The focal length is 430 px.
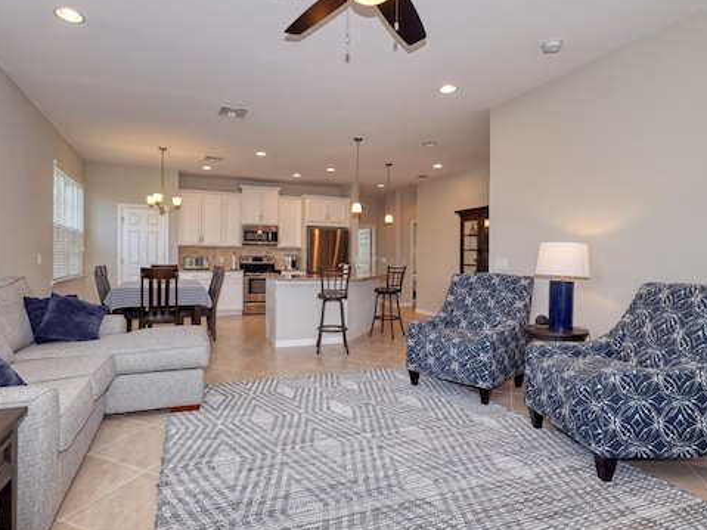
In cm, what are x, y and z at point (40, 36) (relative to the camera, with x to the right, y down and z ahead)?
(-227, -165, 300)

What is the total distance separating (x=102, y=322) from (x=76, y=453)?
183cm

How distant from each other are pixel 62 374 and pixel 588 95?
170 inches

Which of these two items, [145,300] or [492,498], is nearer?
[492,498]

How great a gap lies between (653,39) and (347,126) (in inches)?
117

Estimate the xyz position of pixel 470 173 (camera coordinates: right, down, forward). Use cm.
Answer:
(200, -158, 771)

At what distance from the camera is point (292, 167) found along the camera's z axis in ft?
24.8

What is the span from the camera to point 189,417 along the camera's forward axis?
2.95 m

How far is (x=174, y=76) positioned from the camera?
3.71 m

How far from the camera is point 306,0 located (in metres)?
2.69

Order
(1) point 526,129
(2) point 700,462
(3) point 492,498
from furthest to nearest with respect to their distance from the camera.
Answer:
(1) point 526,129 > (2) point 700,462 > (3) point 492,498

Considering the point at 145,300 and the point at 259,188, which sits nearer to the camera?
the point at 145,300

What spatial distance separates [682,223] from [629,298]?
2.14ft

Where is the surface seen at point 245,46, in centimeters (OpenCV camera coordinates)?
(-82, -165, 325)

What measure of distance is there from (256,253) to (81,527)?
7.30 m

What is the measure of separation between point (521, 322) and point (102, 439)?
3281mm

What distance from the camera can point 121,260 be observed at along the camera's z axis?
24.1ft

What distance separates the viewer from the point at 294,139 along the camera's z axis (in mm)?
5801

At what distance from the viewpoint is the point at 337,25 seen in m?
3.00

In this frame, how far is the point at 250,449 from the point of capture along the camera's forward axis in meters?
2.50

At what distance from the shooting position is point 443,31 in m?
3.08

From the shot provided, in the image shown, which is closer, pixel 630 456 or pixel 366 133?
pixel 630 456

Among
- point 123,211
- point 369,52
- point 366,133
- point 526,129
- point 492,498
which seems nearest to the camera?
point 492,498
